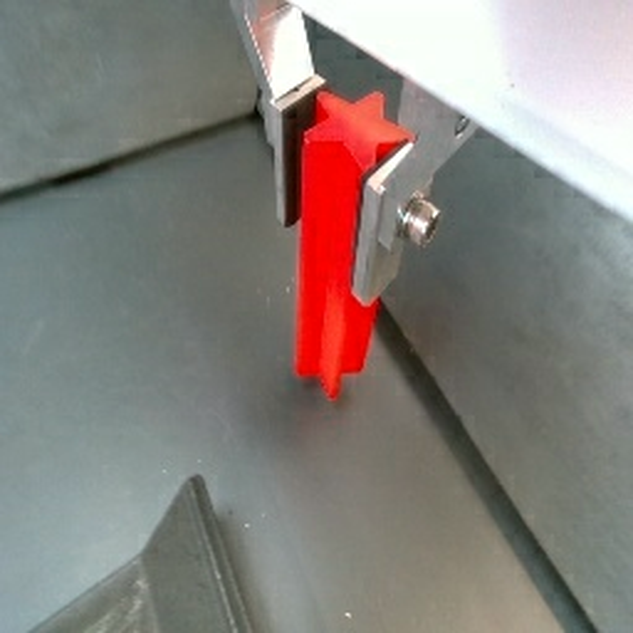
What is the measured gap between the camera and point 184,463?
18.3 centimetres

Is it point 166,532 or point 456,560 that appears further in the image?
point 456,560

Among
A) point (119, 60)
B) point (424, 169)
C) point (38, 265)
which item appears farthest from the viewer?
point (119, 60)

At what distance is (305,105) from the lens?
138 mm

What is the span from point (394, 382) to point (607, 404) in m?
0.094

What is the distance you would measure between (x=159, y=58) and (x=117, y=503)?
230 millimetres

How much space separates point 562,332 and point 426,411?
0.069 metres

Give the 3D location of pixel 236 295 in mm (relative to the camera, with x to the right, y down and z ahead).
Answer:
(-44, -11, 232)

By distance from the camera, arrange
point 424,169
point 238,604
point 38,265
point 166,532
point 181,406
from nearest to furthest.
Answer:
point 424,169
point 238,604
point 166,532
point 181,406
point 38,265

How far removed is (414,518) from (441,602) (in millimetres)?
27

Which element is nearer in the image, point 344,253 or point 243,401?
point 344,253

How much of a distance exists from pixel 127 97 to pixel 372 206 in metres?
0.236

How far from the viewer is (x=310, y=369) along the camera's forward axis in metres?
0.193

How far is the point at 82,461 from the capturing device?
0.590ft

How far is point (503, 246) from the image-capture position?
19.0 centimetres

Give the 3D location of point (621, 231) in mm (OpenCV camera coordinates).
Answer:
(134, -28, 164)

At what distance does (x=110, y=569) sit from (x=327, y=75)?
0.829 feet

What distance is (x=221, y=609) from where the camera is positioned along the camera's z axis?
12.5 centimetres

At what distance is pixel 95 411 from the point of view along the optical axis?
19.2cm

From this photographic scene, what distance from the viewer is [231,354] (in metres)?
0.213

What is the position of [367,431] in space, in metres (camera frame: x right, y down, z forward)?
(0.030, 0.043, 0.197)

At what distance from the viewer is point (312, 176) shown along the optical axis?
13.6cm

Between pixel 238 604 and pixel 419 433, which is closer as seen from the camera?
pixel 238 604
